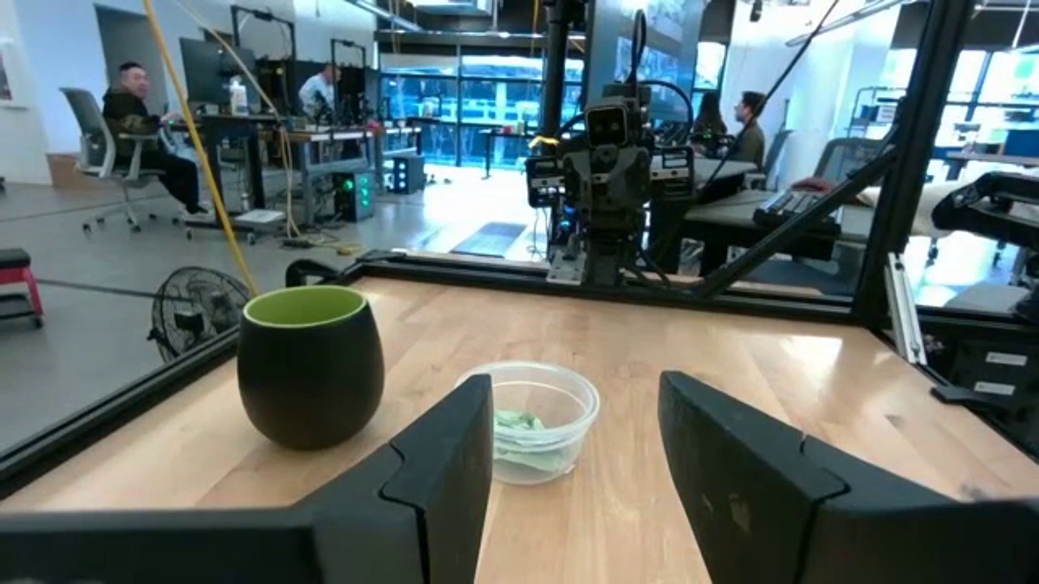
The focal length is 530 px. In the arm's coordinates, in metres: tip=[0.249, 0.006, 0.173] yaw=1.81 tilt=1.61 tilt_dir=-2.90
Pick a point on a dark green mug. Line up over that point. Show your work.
Dark green mug: at (312, 373)
Going straight down, the gripper lands: below the image
Error right in the image ≈ -0.146 m
Error up in the image ≈ 0.225 m
Image right, in the arm's axes = (cos(yaw), sin(yaw)) = (cos(1.81), sin(1.81)) = (-0.237, 0.972)
Image up, in the arm's axes = (-sin(yaw), cos(yaw)) = (-0.972, -0.237)
Move = error right × image right + error up × image up = -0.146 × (-0.237, 0.972) + 0.225 × (-0.972, -0.237) = (-0.184, -0.195) m
New position = tip + move = (0.249, 0.006) + (-0.184, -0.195) = (0.065, -0.189) m
Distance to move = √((-0.184)² + (-0.195)²) = 0.268 m
Lined up before moving (within 0.02 m)? 0.268 ≥ 0.02, so no
